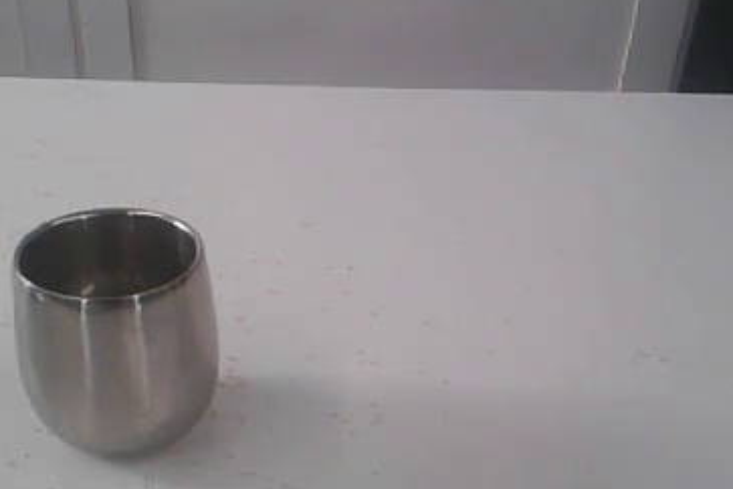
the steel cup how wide Approximately 7.3 cm.
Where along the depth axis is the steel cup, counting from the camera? Approximately 35.1 cm.
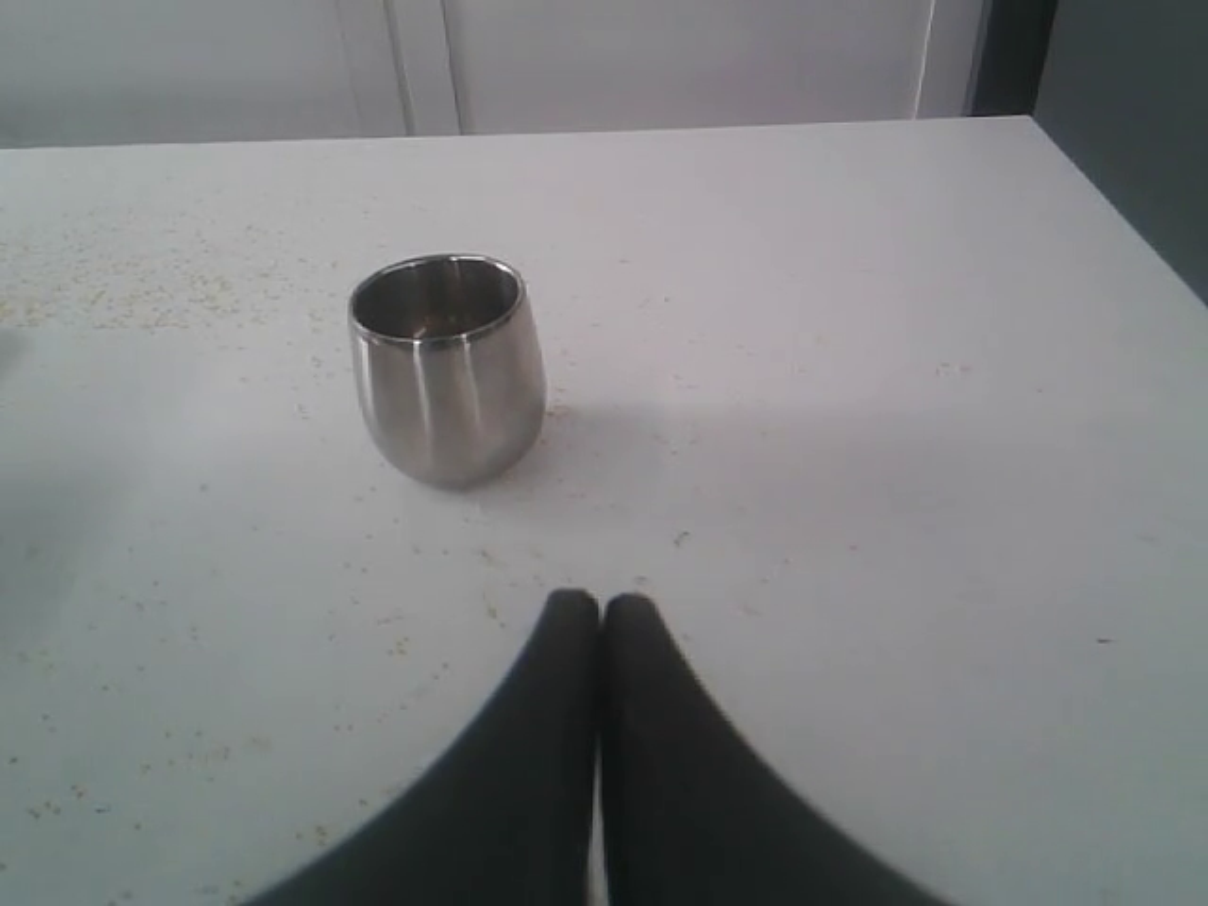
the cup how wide Approximately 7.4 cm.
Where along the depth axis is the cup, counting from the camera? Approximately 35.3 cm.
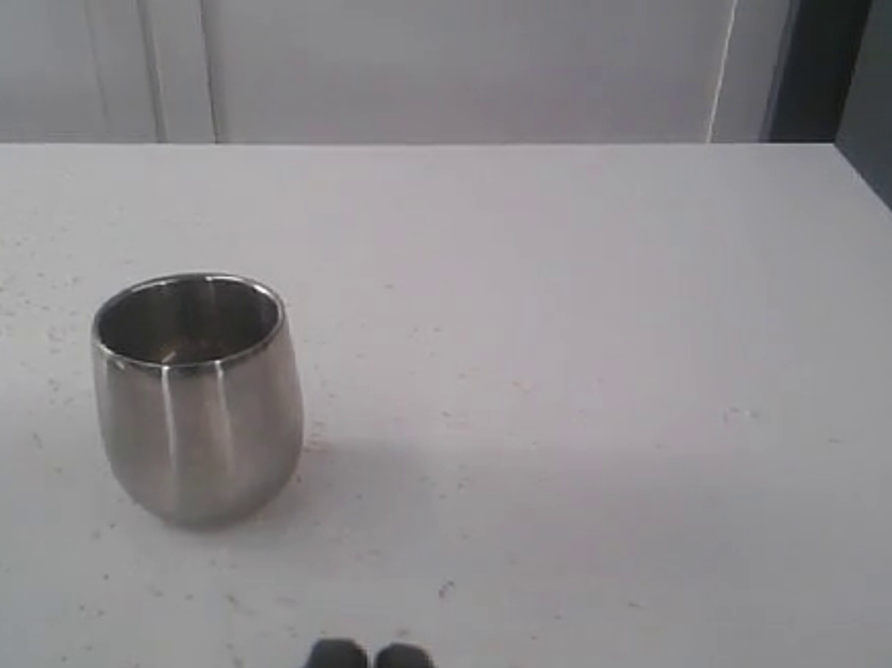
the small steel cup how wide Approximately 7.5 cm.
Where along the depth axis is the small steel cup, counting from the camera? Approximately 35.0 cm.
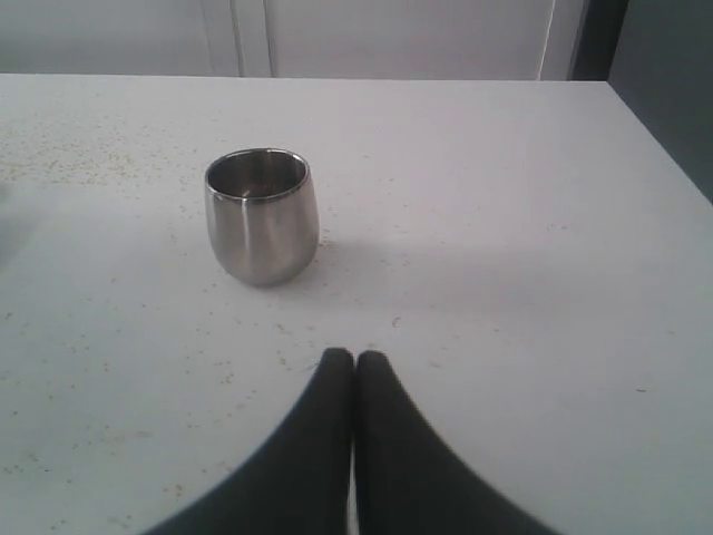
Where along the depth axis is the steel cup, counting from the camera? Approximately 35.2 cm.
